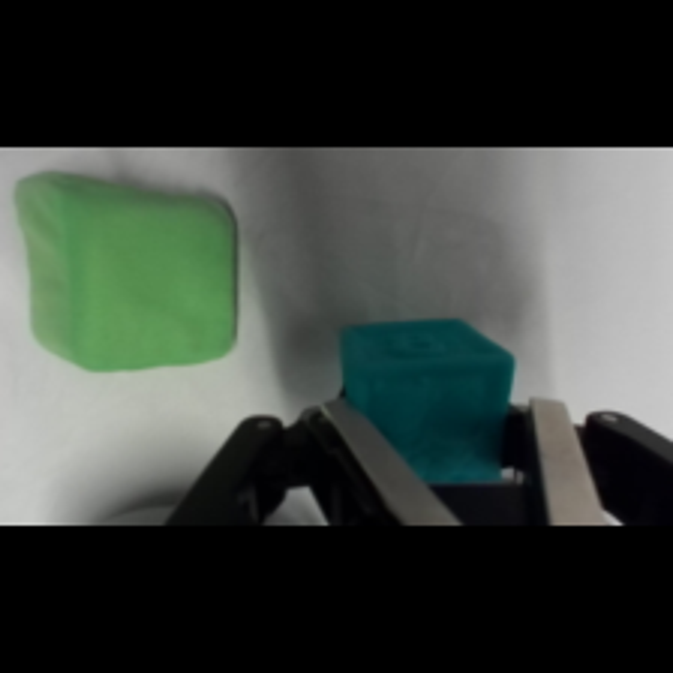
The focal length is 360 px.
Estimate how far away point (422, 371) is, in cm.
11.4
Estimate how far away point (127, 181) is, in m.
0.169
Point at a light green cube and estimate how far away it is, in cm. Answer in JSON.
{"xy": [133, 271], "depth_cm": 14.2}
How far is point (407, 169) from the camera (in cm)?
16.8
